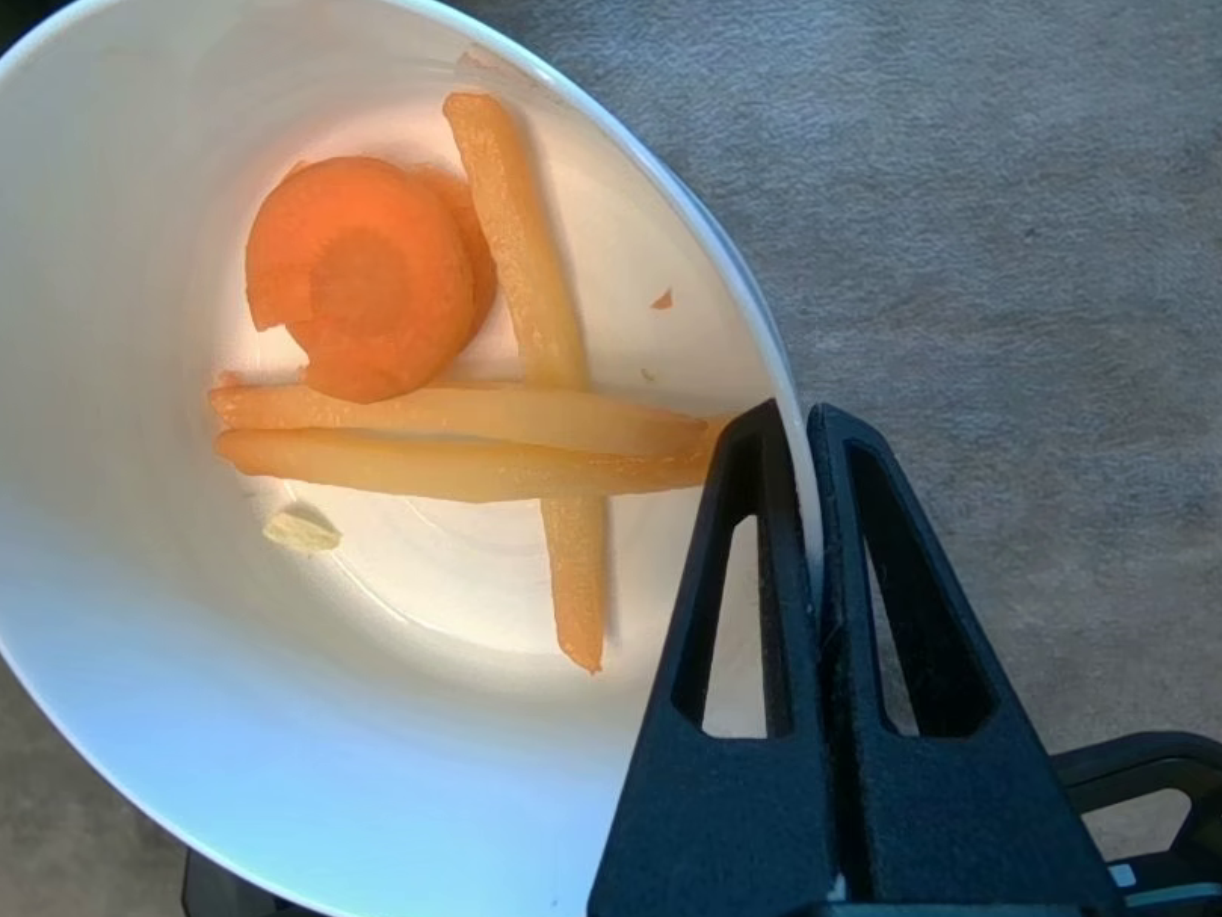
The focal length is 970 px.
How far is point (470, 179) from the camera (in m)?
0.131
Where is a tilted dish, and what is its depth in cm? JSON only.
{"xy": [132, 677], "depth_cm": 13.8}
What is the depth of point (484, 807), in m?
0.143
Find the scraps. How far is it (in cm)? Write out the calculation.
Location: (364, 277)
Edge pixels: (272, 192), (454, 358)
Size in pixels = √((454 − 272)² + (358 − 192)²) = 246 px
Actual size ≈ 3.4 cm
Depth = focal length × actual size ÷ size in pixels = 970 × 3.4 ÷ 246 = 13.4 cm
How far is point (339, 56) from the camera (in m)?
0.119
